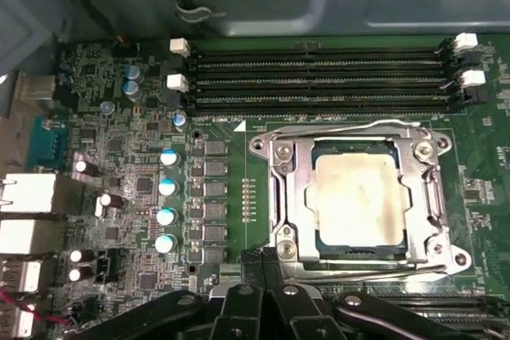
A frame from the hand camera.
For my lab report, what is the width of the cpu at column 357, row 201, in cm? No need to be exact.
That'd be about 5 centimetres.
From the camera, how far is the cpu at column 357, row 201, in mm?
Maybe 170 millimetres.
